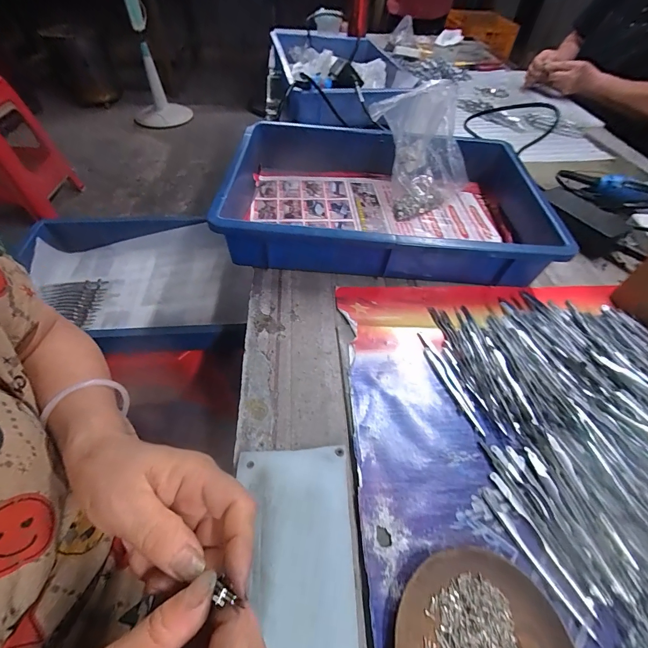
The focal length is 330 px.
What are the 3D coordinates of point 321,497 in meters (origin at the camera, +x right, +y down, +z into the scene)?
(-0.002, 0.143, 0.271)

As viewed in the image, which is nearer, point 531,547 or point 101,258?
point 531,547

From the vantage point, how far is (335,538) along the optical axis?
0.835ft

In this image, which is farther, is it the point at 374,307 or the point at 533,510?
the point at 374,307

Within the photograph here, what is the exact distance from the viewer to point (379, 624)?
0.224 meters

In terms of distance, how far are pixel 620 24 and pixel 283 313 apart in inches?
46.23

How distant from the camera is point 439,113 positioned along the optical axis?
19.07 inches

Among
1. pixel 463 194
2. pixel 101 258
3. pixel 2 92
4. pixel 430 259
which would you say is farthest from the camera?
pixel 2 92

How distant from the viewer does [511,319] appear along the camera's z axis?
0.381m

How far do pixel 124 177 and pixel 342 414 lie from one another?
1809 mm

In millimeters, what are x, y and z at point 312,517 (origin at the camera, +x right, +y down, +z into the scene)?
(-9, 154, 261)

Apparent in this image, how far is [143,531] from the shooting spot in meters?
0.176

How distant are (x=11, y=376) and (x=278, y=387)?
0.207m

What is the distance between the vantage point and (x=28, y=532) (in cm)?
20.8

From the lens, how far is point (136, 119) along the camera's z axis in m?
1.892

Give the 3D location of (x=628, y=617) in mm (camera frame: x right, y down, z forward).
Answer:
(216, 208, 233)

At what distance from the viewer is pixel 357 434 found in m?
0.306

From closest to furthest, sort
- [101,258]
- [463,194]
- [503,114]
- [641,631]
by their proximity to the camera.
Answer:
[641,631]
[463,194]
[101,258]
[503,114]

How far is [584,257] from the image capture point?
0.480 m

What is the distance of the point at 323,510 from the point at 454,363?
0.662 feet

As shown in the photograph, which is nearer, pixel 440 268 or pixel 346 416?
pixel 346 416

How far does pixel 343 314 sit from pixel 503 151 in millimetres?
404

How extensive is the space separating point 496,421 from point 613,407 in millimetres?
104
